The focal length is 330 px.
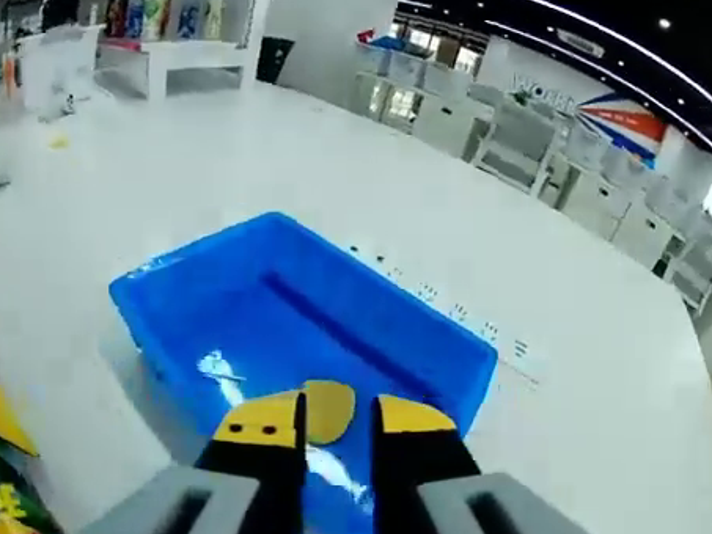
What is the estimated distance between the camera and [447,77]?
6.650 ft

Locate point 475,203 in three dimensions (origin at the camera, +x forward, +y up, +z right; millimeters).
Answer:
(621, 123, 239)

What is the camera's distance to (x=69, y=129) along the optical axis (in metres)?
0.483

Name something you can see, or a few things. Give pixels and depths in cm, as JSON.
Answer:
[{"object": "blue box", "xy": [291, 329], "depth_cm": 28.6}]

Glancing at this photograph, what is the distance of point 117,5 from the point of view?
28.29 inches

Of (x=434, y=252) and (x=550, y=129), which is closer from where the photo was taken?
(x=434, y=252)

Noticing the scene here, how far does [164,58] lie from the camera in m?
0.665

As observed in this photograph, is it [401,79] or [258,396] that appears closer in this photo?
[258,396]

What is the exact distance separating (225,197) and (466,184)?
0.511 metres

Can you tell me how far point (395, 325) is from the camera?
25.5 cm

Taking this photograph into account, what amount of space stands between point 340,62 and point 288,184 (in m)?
2.584

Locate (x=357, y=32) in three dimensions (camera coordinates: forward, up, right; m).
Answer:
(2.451, 2.115, 0.040)

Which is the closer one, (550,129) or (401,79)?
(550,129)

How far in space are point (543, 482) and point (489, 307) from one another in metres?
0.222

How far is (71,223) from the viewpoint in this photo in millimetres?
297

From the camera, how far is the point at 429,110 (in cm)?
209.8

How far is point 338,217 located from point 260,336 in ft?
0.760

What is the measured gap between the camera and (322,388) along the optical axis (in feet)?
0.784
